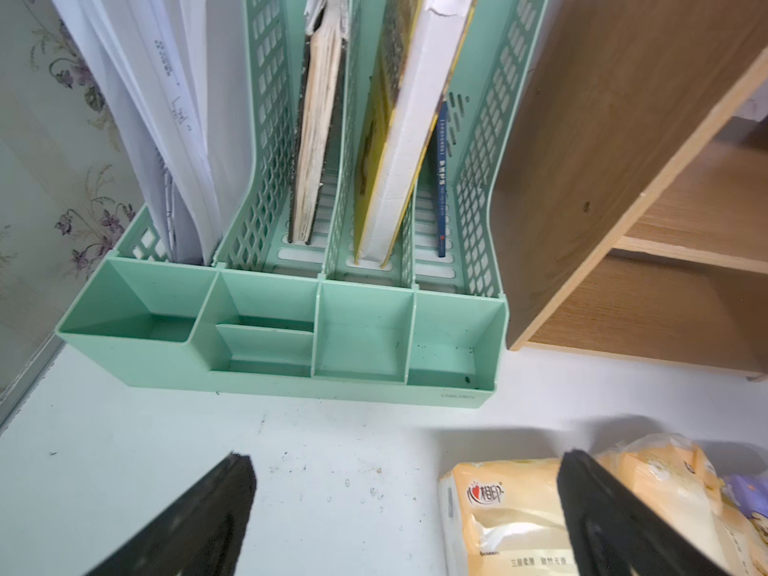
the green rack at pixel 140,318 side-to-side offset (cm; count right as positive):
-24
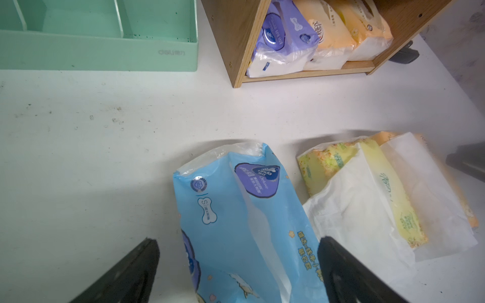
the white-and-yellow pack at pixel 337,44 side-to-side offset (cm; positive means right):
15
